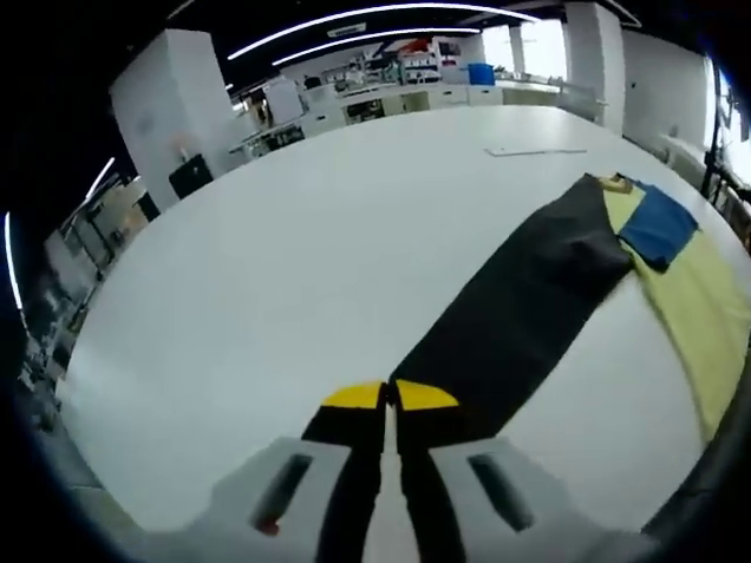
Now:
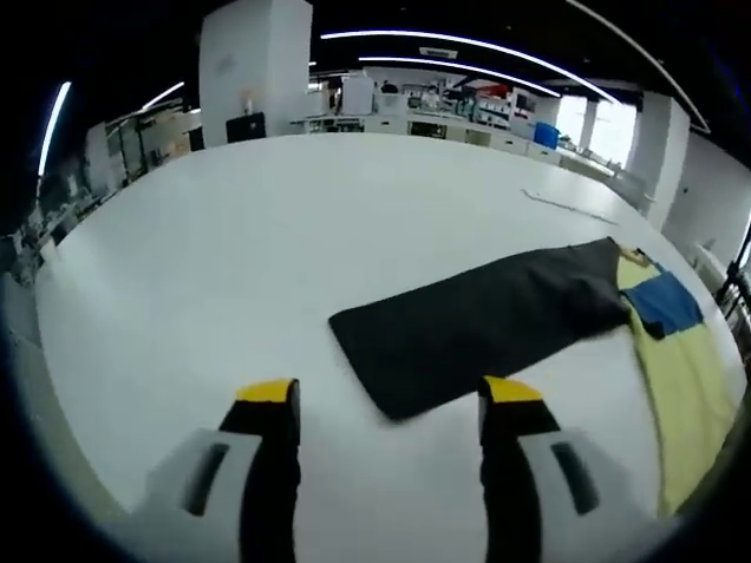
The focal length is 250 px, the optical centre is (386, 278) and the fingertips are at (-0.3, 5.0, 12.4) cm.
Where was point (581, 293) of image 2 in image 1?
[583, 259]
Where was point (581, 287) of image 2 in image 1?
[581, 252]
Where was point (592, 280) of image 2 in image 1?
[588, 238]
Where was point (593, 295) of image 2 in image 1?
[596, 257]
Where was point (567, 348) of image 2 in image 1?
[588, 322]
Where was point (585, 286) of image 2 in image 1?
[585, 249]
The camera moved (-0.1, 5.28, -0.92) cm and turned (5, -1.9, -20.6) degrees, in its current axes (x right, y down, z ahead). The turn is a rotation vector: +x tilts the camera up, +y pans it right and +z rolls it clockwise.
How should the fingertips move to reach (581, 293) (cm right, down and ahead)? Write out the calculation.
Match in image 1: (583, 259)
Lens distortion: too large to triangulate
Estimated depth: about 19.8 cm
Right of the camera: about 19.9 cm
Down from the camera: about 1.5 cm
Offset = (right, down, depth) - fingertips = (19.9, 1.5, 19.8) - (-0.3, 5.0, 12.4) = (20.2, -3.5, 7.4) cm
Would the fingertips close on that exact spot? no
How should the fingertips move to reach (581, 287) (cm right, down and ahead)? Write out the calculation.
Match in image 1: (581, 252)
Lens distortion: too large to triangulate
Estimated depth: about 20.3 cm
Right of the camera: about 20.4 cm
Down from the camera: about 0.9 cm
Offset = (right, down, depth) - fingertips = (20.4, 0.9, 20.3) - (-0.3, 5.0, 12.4) = (20.7, -4.1, 7.9) cm
Would the fingertips close on that exact spot? no
